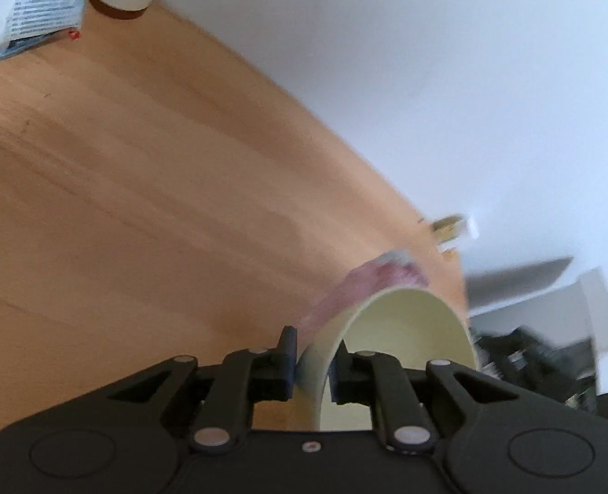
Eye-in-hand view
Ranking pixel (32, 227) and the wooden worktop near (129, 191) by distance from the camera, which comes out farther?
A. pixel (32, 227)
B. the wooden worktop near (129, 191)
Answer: B
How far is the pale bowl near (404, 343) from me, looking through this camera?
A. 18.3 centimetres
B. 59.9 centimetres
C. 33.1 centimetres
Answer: A
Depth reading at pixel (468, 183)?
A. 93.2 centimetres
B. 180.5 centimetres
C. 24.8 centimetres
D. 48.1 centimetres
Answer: D
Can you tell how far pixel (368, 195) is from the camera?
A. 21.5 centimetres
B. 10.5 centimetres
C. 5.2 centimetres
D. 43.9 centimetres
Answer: D
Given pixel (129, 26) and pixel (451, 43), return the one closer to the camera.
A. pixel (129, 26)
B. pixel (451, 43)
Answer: A
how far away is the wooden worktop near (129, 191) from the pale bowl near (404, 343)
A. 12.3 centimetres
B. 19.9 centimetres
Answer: B
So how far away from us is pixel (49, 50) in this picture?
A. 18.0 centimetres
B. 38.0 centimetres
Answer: A
